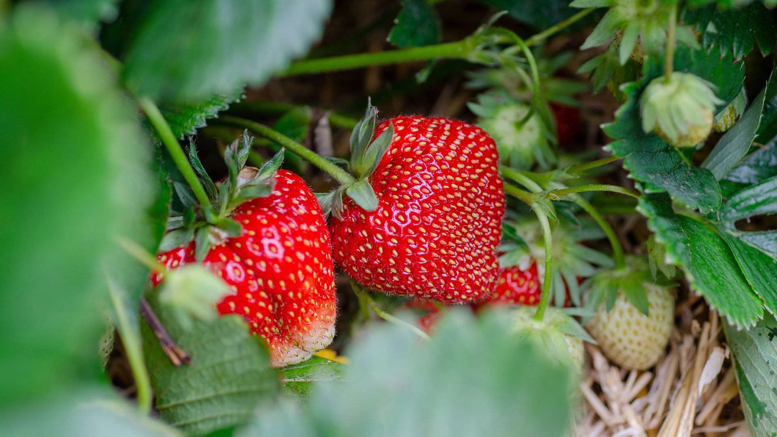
**Could you tell me the width of the large red strawberry at <274, 268>?**
About 4.1 cm, judging by the image.

**Now determine: the serrated green leaf at <209, 374> or the unripe green strawberry at <635, 328>, which is farther from the camera?**
Looks like the unripe green strawberry.

**the green stem at <385, 57>, width**
Around 0.3 cm across.

**In this picture, how far from the camera is the large red strawberry at <274, 268>?**
Estimated at 18.0 cm.

